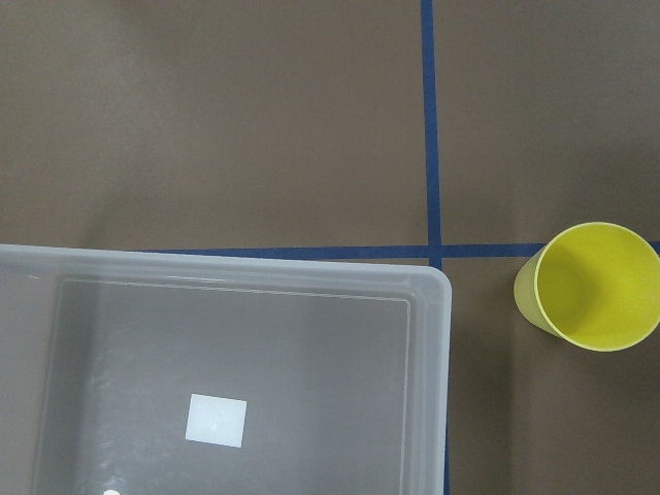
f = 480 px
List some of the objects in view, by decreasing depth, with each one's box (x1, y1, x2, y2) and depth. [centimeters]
- clear plastic bin: [0, 245, 451, 495]; 36.1 cm
- yellow cup: [514, 222, 660, 352]; 32.4 cm

